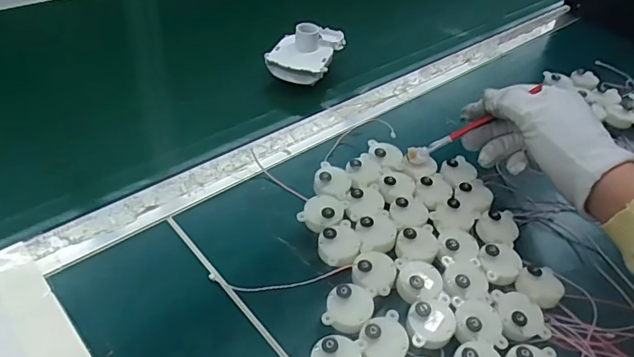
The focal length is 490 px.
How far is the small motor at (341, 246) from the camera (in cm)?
38.0
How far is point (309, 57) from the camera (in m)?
0.556
